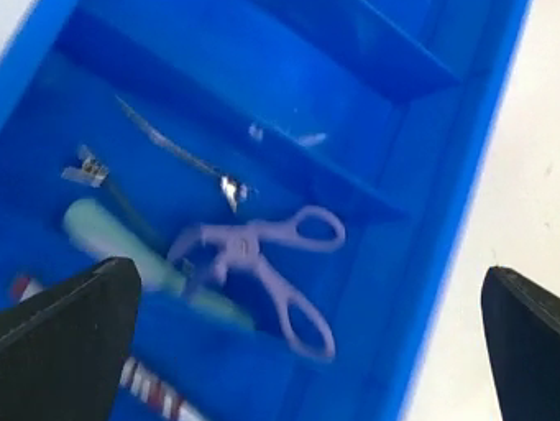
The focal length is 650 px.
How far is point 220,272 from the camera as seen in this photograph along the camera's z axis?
0.30 meters

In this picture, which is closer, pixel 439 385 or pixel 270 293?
pixel 270 293

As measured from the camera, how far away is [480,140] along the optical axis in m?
0.31

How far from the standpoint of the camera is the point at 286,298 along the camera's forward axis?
311 mm

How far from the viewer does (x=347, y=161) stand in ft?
1.19

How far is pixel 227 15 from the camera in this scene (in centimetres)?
33.3

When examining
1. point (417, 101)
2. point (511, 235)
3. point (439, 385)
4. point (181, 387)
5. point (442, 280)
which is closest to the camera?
point (442, 280)

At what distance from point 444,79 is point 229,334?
173mm

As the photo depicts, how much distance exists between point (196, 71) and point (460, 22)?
0.511 ft

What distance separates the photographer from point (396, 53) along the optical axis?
1.097 feet

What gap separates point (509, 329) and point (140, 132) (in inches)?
8.73

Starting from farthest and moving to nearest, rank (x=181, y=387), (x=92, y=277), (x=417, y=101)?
(x=417, y=101) → (x=181, y=387) → (x=92, y=277)

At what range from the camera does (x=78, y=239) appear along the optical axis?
286 mm

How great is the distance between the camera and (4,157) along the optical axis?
27.8cm

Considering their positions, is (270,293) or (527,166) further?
(527,166)

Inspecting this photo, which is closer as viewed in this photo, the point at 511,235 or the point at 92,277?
the point at 92,277

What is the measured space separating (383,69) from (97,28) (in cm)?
16.1

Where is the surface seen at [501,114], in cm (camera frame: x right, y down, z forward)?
(15.4, -6.7, 43.8)

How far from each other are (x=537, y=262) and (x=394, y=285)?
19.4cm

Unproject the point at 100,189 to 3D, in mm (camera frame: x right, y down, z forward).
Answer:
(-80, -9, 297)

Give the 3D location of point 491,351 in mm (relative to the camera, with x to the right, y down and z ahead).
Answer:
(47, 31, 141)

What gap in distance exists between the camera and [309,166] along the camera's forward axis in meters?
0.30

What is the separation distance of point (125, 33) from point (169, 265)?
0.345 ft
